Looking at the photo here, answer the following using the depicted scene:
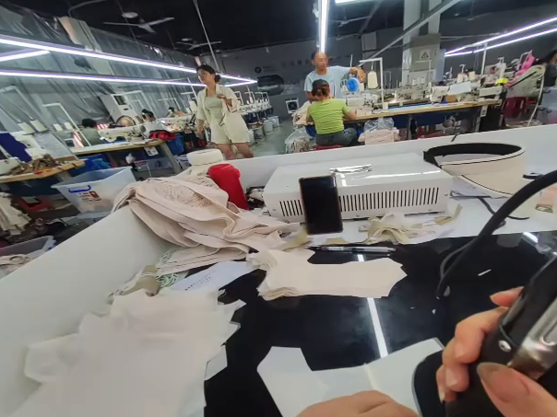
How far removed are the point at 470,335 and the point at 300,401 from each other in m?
0.202

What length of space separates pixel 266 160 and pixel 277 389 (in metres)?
0.716

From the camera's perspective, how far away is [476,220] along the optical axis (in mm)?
526

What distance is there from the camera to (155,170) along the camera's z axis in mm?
3877

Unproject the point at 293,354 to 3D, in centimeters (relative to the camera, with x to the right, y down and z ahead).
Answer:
(1.7, 21.9, 29.8)

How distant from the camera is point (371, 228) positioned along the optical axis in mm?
554

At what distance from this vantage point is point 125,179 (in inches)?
91.48

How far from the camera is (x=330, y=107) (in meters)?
2.762

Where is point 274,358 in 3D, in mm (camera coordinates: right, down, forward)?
(-4, 224, 297)

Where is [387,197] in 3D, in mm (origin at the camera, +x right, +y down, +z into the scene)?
(236, -30, 597)

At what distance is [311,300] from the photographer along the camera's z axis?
397mm

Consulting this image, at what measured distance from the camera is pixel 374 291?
0.372 m

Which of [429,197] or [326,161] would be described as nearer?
[429,197]

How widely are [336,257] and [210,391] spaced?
301mm

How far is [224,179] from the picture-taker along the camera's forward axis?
0.703 m

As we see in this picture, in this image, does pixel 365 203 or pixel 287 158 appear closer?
pixel 365 203

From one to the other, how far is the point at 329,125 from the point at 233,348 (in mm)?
2800

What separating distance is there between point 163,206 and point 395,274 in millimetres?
439

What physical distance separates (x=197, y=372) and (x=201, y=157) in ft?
2.166

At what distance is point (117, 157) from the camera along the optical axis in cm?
380.7
